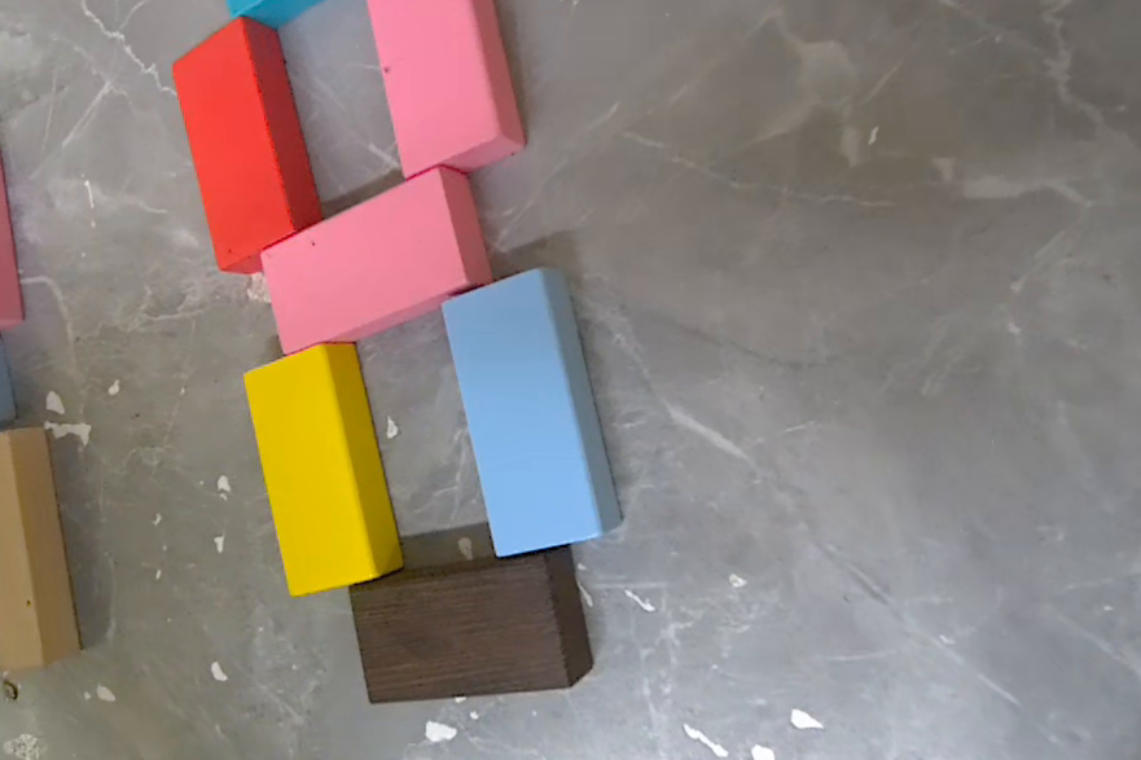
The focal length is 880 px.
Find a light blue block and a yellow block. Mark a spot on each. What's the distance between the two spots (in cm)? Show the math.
Light blue block: pixel (530, 418), depth ≈ 20.6 cm
Yellow block: pixel (321, 469), depth ≈ 23.4 cm
Difference in the image plane ≈ 5.6 cm
Depth difference = 23.4 - 20.6 = 2.8 cm
Distance = sqrt(difference in the image plane^2 + depth difference^2) = sqrt(5.6^2 + 2.8^2) = 6.3 cm
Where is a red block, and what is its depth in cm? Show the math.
Pixel: (242, 140)
Edge pixels: (218, 32), (272, 245)
Apparent size = sqrt((272 - 218)^2 + (245 - 32)^2) = 220 px
Physical size ≈ 5.9 cm
Distance = focal length * physical size / apparent size = 880 * 5.9 / 220 = 23.6 cm
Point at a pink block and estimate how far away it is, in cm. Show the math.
Pixel: (440, 31)
Edge pixels: (376, 47), (497, 20)
Apparent size = sqrt((497 - 376)^2 + (47 - 20)^2) = 124 px
Physical size ≈ 3.1 cm
Distance = focal length * physical size / apparent size = 880 * 3.1 / 124 = 22.0 cm
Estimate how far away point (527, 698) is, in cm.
22.5
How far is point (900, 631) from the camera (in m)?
0.185
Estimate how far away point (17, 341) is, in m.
0.314
